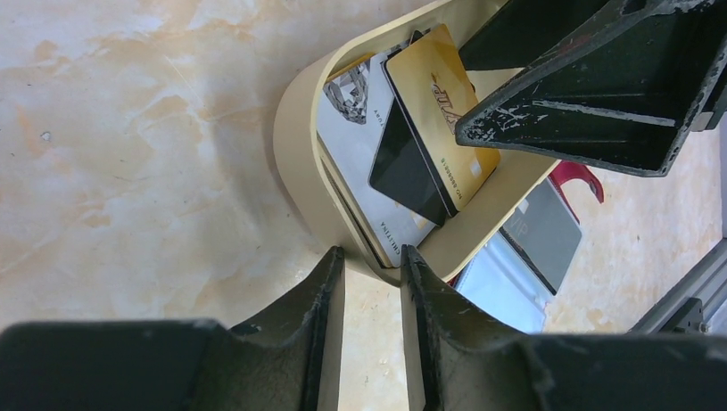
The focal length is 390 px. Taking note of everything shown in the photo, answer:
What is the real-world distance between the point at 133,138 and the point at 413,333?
0.11m

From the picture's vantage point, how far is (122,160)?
132mm

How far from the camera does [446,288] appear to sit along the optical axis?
10.0cm

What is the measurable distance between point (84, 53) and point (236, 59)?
49 millimetres

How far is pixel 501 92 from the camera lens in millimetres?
147

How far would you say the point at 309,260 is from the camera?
17.3cm

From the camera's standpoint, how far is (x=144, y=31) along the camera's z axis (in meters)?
0.13

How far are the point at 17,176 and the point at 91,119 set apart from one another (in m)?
0.03

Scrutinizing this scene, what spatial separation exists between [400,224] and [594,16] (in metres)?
0.11

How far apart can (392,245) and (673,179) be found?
41.8 centimetres

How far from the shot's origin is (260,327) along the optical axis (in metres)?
0.07

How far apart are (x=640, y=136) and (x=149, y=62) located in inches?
7.14

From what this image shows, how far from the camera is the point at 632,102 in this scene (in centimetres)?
13.2

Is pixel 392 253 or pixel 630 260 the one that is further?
pixel 630 260

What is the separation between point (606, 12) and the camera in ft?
0.39

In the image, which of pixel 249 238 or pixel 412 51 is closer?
pixel 249 238

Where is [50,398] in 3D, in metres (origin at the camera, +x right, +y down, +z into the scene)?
(-0.024, 0.015, 0.030)

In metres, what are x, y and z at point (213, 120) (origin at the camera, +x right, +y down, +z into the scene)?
(-0.057, -0.032, 0.148)

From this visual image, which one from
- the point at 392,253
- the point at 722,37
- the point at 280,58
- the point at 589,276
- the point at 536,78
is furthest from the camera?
the point at 589,276

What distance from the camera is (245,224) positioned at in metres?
0.16

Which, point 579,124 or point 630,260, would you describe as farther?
point 630,260

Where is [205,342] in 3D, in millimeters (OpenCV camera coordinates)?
(-14, 12, 34)

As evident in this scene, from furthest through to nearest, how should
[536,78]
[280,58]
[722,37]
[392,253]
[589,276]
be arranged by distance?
[589,276], [392,253], [280,58], [536,78], [722,37]
